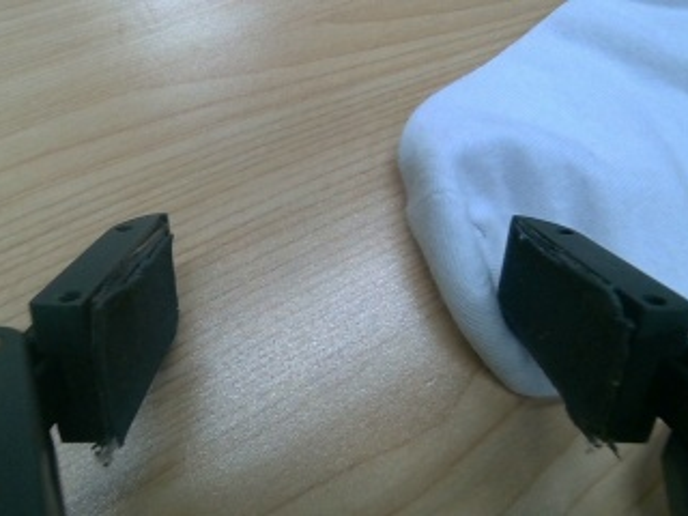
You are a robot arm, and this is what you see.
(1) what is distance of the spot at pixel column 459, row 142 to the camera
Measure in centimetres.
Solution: 10.1 cm
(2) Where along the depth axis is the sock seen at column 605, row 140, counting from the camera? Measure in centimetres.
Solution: 12.5 cm
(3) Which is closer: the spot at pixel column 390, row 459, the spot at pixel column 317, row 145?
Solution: the spot at pixel column 390, row 459
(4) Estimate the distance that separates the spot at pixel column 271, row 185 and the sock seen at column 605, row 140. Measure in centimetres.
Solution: 8.7 cm
